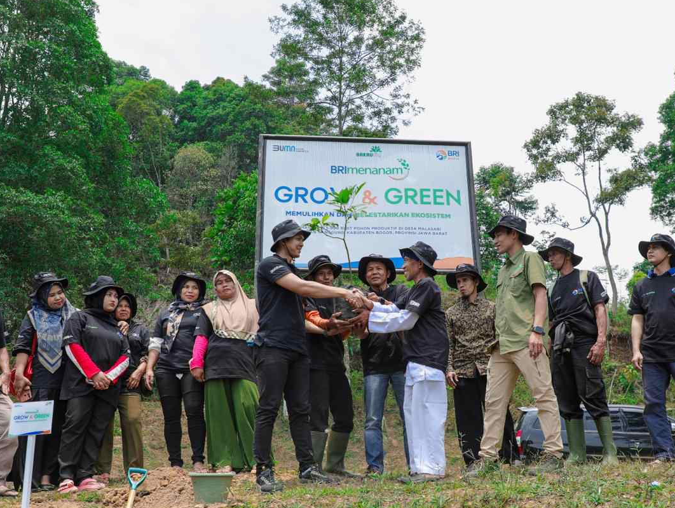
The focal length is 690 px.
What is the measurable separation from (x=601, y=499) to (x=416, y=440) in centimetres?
141

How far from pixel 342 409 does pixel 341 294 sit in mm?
1472

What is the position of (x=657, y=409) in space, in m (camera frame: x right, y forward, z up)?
(2.43, 5.33, -1.18)

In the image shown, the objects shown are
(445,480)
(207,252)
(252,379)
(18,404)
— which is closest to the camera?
(18,404)

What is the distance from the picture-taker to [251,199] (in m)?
17.2

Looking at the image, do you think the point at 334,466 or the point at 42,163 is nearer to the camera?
the point at 334,466

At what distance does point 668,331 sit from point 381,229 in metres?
5.45

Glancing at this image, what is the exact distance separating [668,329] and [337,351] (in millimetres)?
2549

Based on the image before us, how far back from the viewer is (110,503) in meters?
4.29

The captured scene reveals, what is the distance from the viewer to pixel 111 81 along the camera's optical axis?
60.7ft

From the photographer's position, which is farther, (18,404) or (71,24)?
(71,24)

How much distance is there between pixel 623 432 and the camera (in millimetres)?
9373

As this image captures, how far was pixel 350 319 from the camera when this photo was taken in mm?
5172

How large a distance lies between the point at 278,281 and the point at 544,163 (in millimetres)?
18880

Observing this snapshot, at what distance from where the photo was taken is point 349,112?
20.3 metres

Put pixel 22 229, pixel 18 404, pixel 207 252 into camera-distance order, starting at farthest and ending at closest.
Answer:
pixel 207 252, pixel 22 229, pixel 18 404

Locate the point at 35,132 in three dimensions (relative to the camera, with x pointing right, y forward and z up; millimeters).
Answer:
(-6986, 15842, 2806)

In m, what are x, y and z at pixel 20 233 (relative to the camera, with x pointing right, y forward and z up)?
(-6.68, 14.43, 0.44)

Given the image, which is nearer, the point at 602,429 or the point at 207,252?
the point at 602,429

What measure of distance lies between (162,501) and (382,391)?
207cm

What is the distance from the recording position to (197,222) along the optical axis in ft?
97.1

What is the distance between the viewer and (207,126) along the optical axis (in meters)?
39.7

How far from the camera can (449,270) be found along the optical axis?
33.7ft
